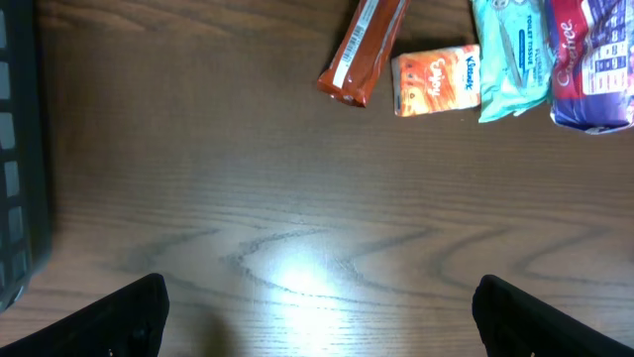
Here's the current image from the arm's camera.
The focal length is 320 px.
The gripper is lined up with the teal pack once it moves seven inches to the right and one inch up.
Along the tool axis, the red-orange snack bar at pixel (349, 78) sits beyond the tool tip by nine inches.
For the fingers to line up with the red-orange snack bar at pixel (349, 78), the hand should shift one inch to the right.
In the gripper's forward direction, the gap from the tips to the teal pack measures eight inches.
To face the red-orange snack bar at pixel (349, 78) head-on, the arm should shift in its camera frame up.
